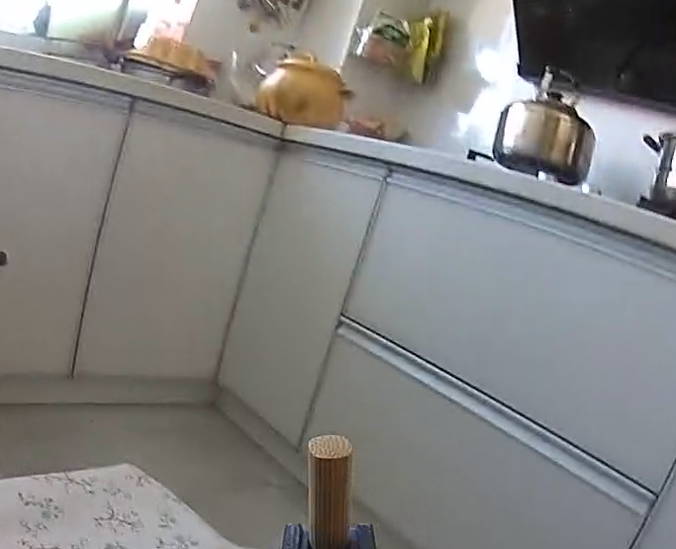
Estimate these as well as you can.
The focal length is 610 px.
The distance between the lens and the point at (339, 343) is 126.7 centimeters.
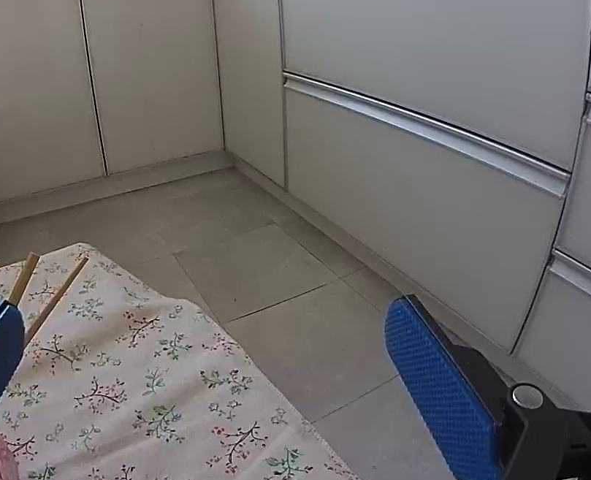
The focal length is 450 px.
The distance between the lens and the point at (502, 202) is 63.7 centimeters.
